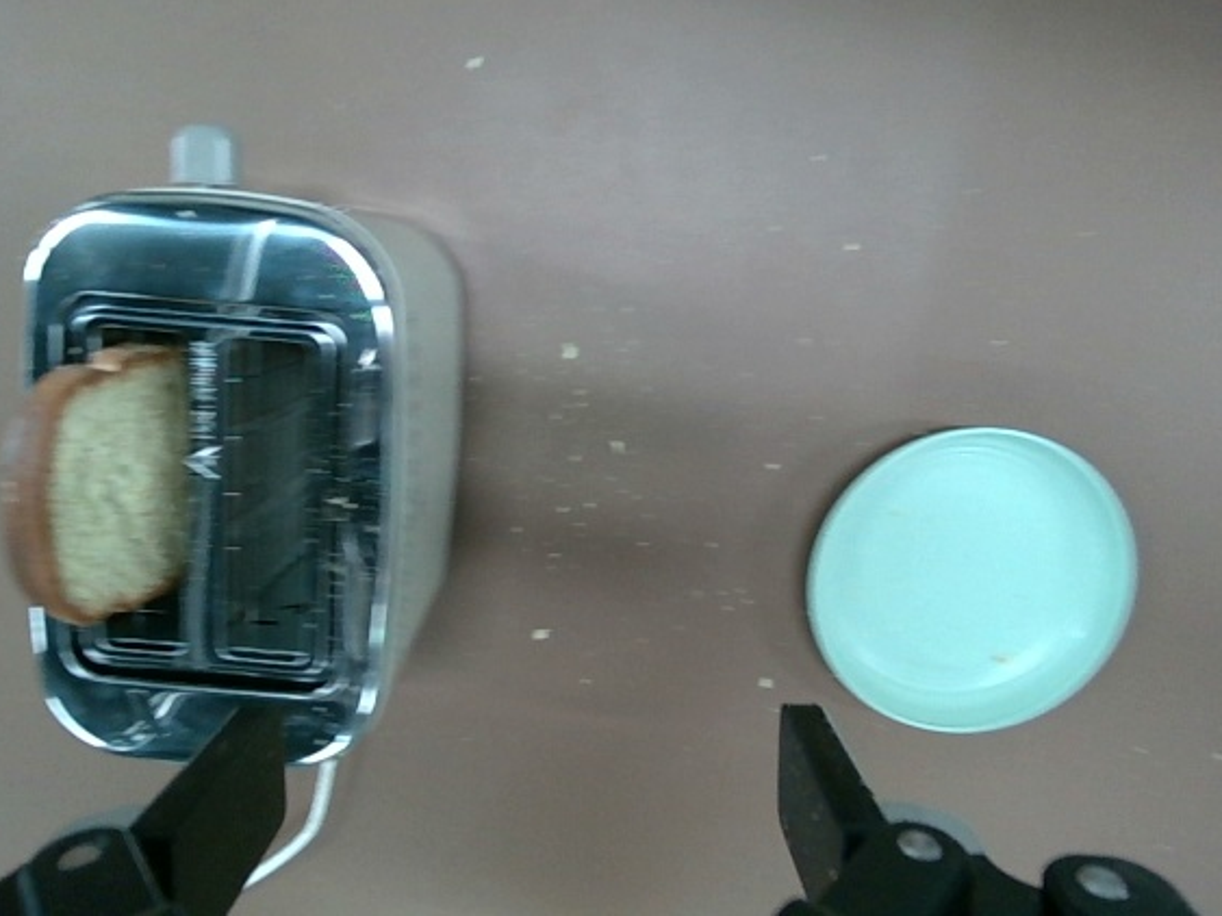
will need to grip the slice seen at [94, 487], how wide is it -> Roughly 6.9 cm.
